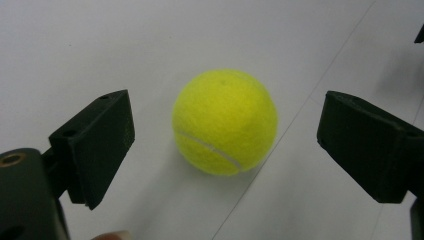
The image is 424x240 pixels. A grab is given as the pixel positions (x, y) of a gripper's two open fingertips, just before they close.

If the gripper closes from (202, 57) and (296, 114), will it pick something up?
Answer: No

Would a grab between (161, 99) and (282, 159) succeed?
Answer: Yes

